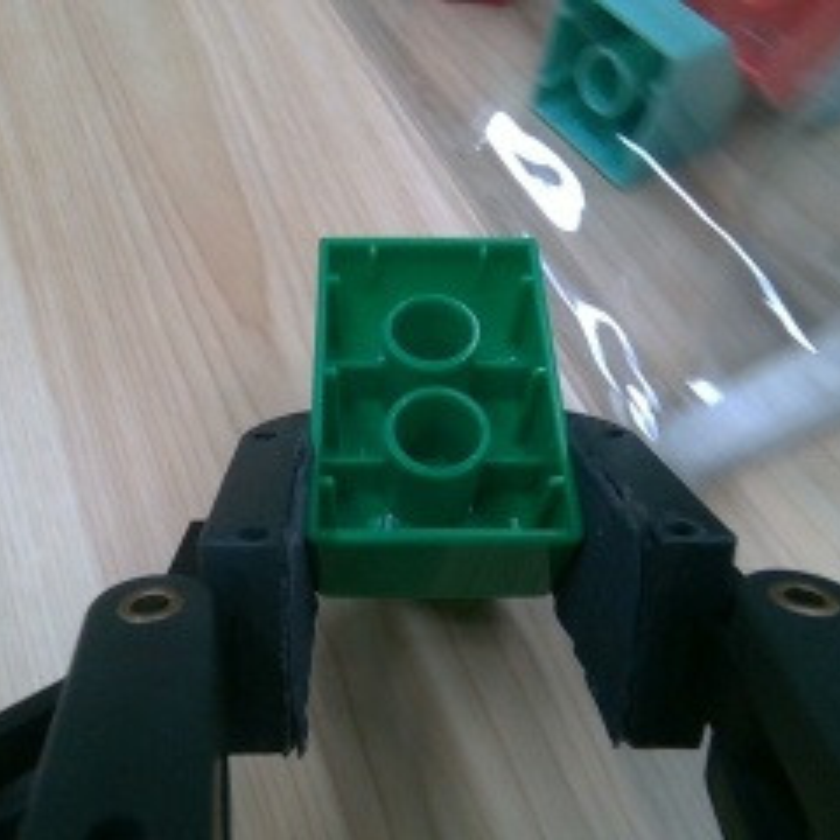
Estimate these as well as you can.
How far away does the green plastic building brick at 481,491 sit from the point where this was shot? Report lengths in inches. The green plastic building brick at 481,491 sits about 3.4 in away.
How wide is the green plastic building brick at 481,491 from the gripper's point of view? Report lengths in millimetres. I'd say 28 mm.
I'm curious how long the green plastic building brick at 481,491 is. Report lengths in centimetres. Roughly 4.4 cm.
